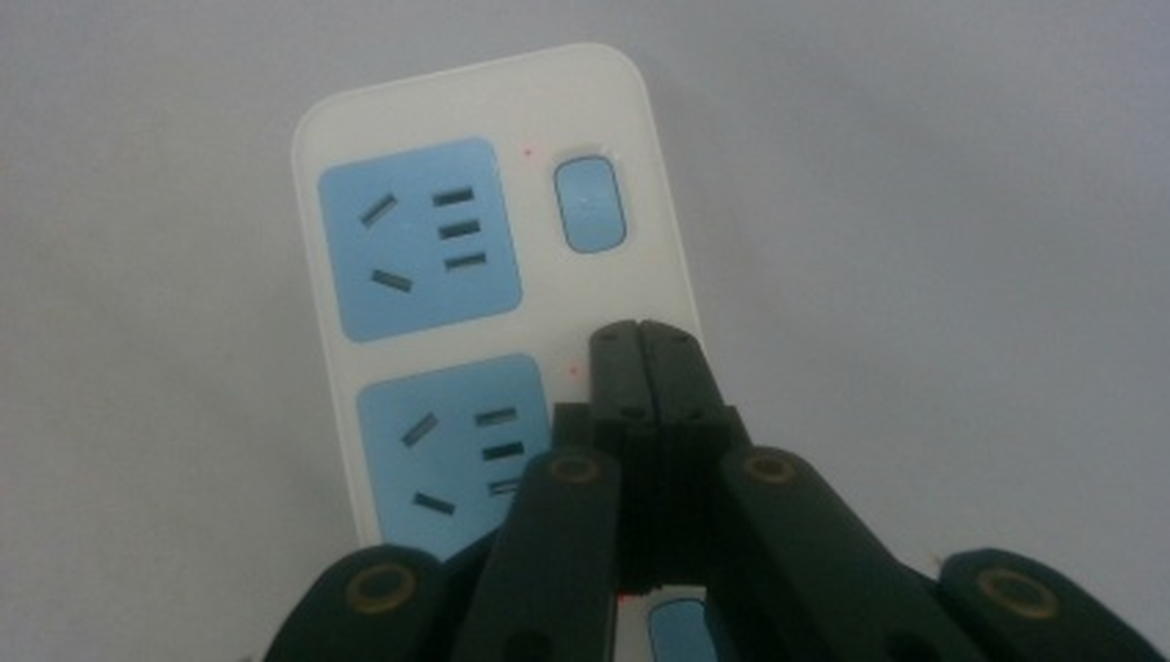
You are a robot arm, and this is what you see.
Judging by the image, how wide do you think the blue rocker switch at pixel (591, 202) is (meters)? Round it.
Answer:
Approximately 0.01 m.
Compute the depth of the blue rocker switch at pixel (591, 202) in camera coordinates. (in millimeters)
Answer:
Approximately 114 mm.
